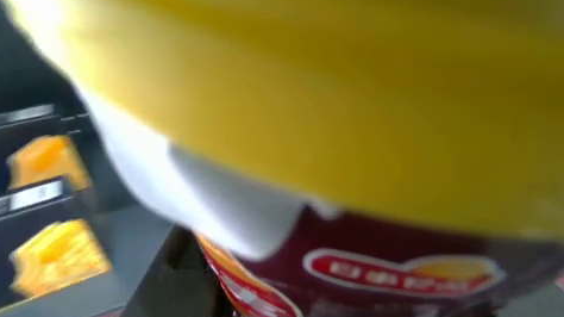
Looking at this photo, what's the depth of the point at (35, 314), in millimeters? 344
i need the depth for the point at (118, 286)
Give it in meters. 0.364
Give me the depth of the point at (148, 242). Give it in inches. 15.7
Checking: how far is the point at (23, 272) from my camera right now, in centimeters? 33.0
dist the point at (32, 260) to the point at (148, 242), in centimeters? 10.2
